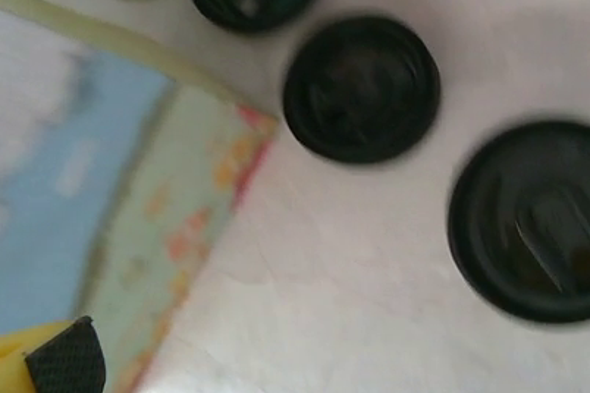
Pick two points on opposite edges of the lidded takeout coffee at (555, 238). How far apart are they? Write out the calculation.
Real span ≈ 8.2 cm
Opposite edges: (555, 120), (555, 323)
Apparent span = 323 - 120 = 203 px
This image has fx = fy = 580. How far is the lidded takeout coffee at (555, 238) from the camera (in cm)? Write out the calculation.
Depth = focal length × real span / apparent span = 580 × 8.2 / 203 = 23.4 cm
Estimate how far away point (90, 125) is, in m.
0.193
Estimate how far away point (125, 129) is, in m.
0.214
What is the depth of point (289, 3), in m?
0.369
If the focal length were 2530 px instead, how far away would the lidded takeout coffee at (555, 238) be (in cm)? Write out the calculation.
Depth = focal length × real span / apparent span = 2530 × 8.2 / 203 = 102.2 cm
